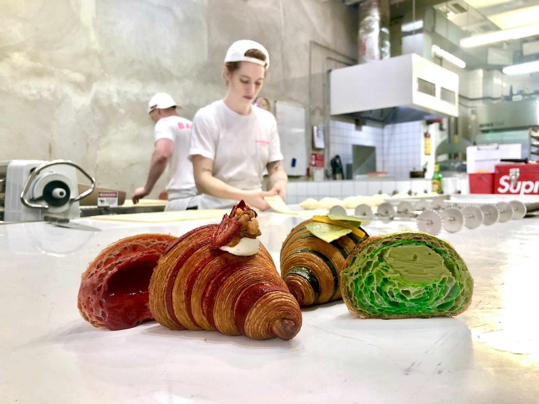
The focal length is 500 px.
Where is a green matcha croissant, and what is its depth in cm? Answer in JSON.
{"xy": [405, 278], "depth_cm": 37.5}
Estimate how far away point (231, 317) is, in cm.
34.9
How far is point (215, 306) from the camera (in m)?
0.350
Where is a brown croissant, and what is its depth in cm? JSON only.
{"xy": [222, 284], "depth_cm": 34.9}
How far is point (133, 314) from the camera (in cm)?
37.5
